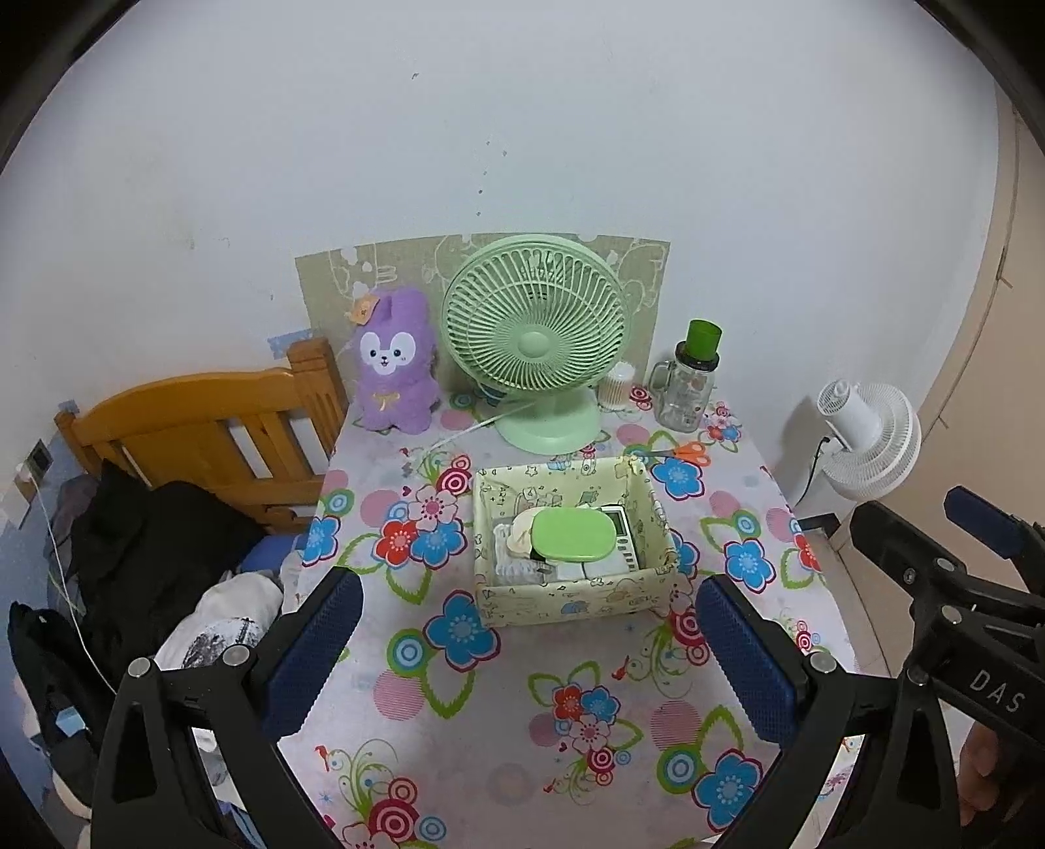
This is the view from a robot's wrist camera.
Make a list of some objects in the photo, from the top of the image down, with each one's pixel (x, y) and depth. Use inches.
1. green desk fan: [537, 320], 15.9 in
2. purple plush toy: [394, 349], 22.1 in
3. glass jar: [681, 387], 23.3 in
4. white ribbed bottle: [614, 390], 26.0 in
5. fabric storage basket: [500, 492], 18.5 in
6. green plastic container: [565, 534], 16.9 in
7. white cloth: [240, 608], 20.8 in

